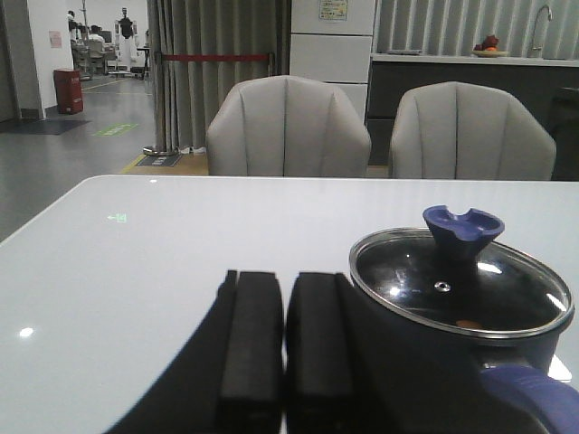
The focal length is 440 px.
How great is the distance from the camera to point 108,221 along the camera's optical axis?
65.6 centimetres

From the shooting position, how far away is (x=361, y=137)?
125.7 centimetres

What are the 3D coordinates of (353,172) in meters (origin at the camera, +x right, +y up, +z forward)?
(0.181, 0.071, 1.276)

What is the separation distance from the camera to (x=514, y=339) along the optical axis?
287 mm

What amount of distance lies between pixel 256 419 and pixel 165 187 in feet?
2.542

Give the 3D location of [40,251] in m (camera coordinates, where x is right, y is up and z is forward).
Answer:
(-0.313, -0.069, 0.559)

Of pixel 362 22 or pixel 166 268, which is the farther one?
pixel 362 22

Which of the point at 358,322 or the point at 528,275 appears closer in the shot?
the point at 358,322

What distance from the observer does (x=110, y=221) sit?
2.152 feet

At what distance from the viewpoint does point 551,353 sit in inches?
12.11

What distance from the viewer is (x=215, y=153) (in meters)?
1.226

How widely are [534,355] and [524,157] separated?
1.124 m

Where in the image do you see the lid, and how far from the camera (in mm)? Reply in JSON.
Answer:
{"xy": [461, 285], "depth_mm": 330}

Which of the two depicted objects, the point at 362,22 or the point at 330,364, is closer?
the point at 330,364

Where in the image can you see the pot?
(429, 359)

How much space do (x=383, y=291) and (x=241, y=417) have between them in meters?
0.277

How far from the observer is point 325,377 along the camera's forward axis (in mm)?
82

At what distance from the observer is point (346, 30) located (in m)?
2.909

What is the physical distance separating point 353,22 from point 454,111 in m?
1.778

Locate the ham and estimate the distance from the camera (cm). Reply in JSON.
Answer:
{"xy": [466, 322], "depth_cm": 29.8}
